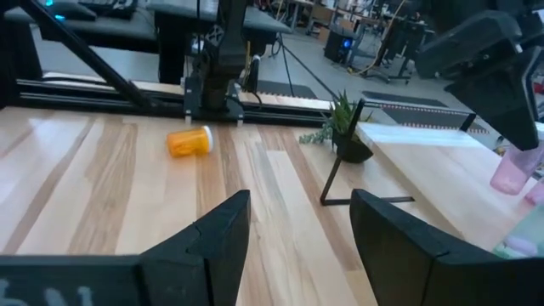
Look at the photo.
Q: What is the lateral distance, with direction, from the gripper tips to the orange bottle located at x=188, y=143?
A: left 0.160 metres
Q: Is the pink bottle located at x=520, y=161 located at the right of the gripper, in this picture?
A: yes
Q: Need to know: does aligning with the white cap located at x=206, y=128 require a leftward move of the jaws?
A: yes
Q: How far must you still advance to be level with the white cap located at x=206, y=128?
A: 0.363 metres
